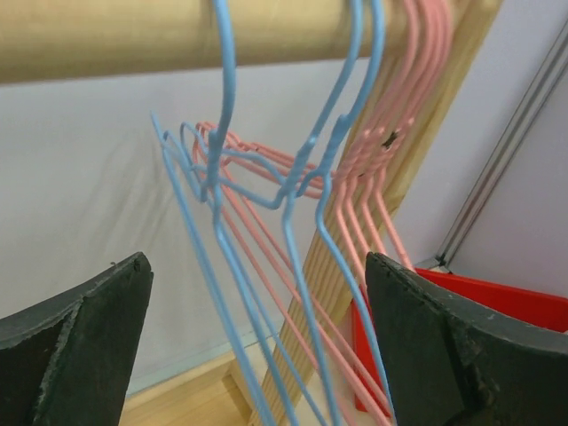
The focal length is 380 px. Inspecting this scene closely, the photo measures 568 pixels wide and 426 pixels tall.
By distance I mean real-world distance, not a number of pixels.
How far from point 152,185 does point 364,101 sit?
1.081ft

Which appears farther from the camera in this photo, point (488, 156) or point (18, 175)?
point (488, 156)

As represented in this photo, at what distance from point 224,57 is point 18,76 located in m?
0.06

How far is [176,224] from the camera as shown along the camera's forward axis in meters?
0.48

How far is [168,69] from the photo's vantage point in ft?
0.36

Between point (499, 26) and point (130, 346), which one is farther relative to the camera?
point (499, 26)

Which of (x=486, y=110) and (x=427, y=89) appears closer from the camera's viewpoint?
(x=427, y=89)

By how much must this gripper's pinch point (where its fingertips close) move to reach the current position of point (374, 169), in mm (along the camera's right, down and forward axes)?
(55, -41, 46)

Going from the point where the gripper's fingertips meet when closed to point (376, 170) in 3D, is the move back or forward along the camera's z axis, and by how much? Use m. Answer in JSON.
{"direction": "forward", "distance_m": 0.052}

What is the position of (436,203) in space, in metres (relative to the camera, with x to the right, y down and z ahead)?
(0.314, -0.019, 0.817)

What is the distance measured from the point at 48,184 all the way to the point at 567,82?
0.82 metres

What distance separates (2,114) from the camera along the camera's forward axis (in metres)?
0.30

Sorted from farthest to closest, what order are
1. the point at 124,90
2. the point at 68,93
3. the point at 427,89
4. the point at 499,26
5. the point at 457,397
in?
1. the point at 499,26
2. the point at 124,90
3. the point at 68,93
4. the point at 427,89
5. the point at 457,397

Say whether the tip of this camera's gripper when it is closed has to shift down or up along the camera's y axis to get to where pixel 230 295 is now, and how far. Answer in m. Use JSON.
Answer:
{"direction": "down", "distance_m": 0.116}

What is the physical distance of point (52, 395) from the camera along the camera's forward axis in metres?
0.08

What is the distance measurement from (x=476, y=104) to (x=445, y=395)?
0.69 metres

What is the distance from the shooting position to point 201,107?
15.88 inches

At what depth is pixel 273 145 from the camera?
1.595ft

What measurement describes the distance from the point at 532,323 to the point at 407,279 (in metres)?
0.84

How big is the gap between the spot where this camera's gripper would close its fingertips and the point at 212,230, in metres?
0.38

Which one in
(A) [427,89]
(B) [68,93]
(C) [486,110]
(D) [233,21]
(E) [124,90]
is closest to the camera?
(D) [233,21]

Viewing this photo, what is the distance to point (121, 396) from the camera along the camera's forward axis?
0.11 metres

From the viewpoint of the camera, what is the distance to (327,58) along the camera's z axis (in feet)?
0.46

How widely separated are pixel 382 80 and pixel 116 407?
155 millimetres

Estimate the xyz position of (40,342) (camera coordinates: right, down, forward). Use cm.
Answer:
(-4.7, 2.5, 7.1)

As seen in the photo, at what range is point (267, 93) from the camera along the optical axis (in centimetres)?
43.9

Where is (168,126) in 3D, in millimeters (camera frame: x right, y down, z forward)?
(-122, -91, 395)
